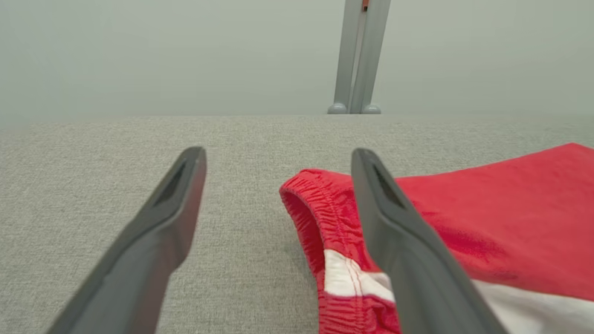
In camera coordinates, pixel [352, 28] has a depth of 66.4 cm.
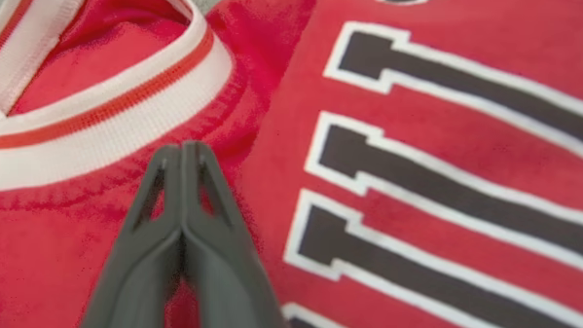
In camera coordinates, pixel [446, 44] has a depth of 10.2 cm.
